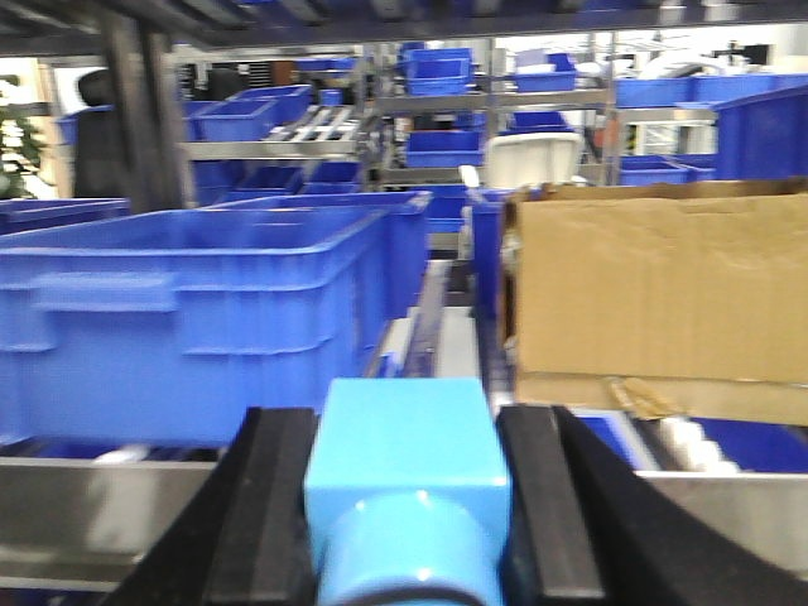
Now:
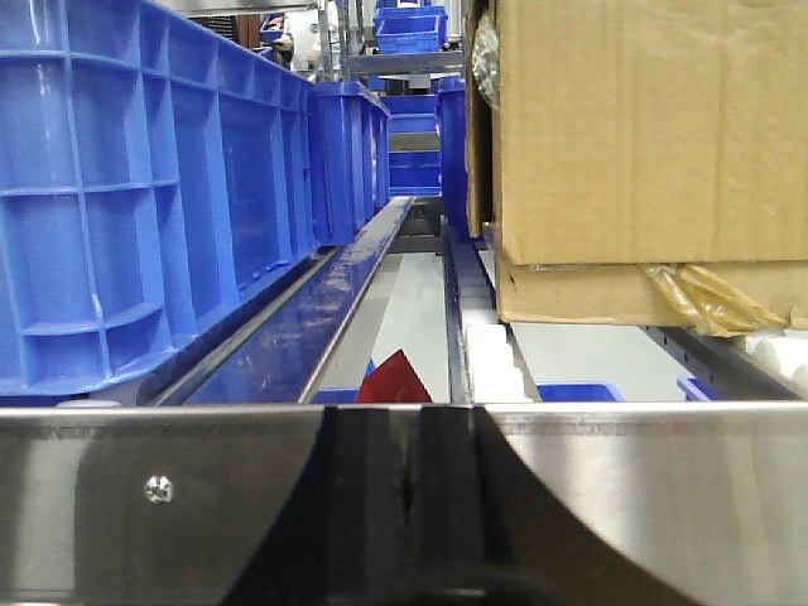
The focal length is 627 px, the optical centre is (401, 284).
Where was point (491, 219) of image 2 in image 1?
[512, 339]
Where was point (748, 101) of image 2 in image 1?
[660, 288]
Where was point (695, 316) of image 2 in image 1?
[630, 406]
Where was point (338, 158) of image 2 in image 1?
[399, 256]
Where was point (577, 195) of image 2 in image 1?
[562, 334]
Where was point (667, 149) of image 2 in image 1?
[614, 311]
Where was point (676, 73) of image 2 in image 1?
[619, 271]
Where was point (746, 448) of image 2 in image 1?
hidden
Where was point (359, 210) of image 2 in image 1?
[411, 290]
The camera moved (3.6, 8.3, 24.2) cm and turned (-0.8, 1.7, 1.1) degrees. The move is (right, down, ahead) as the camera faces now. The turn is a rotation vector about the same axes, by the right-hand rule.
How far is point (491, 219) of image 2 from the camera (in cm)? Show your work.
In image 1: (512, 339)
Lens distortion: small
Corrected for the turn = (512, 339) rotated by (0.8, -1.7, -1.1) degrees = (494, 328)
Parallax in y = 328 - 219 = 109 px
Pixels from centre = 328 - 284 = 44 px
Depth = (focal length · move down - pixels from centre · move ahead) / parallax = (627 · 8.3 - 44 · 24.2) / 109 = (5204.1 - 1064.8) / 109 = 4139.3 / 109 = 38.0 cm
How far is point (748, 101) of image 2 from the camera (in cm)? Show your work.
In image 1: (660, 288)
Lens distortion: small
Corrected for the turn = (660, 288) rotated by (0.8, -1.7, -1.1) degrees = (638, 275)
Parallax in y = 275 - 101 = 174 px
Pixels from centre = 275 - 284 = -9 px
Depth = (focal length · move down - pixels from centre · move ahead) / parallax = (627 · 8.3 - (-9) · 24.2) / 174 = (5204.1 - (-217.8)) / 174 = 5421.9 / 174 = 31.2 cm
